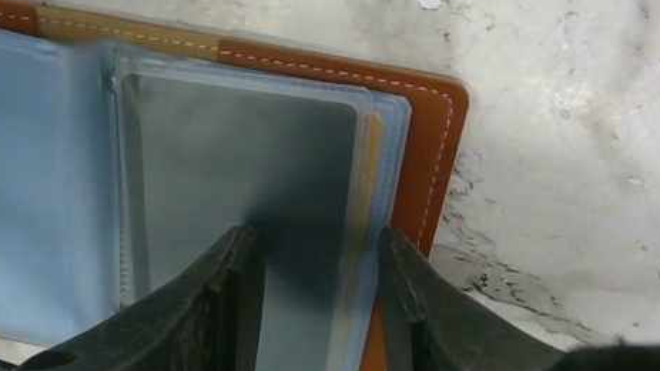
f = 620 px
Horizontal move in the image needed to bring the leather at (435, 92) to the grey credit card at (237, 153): left.
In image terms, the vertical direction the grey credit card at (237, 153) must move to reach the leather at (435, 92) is up.
